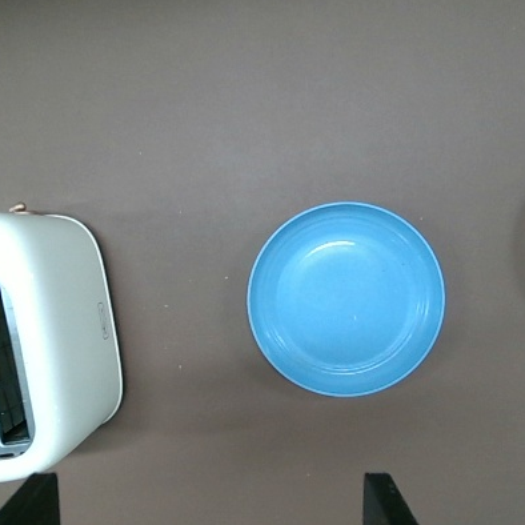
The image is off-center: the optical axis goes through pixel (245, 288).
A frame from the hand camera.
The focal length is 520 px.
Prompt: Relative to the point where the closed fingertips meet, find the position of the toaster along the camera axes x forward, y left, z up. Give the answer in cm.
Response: [23.9, 16.6, 6.9]

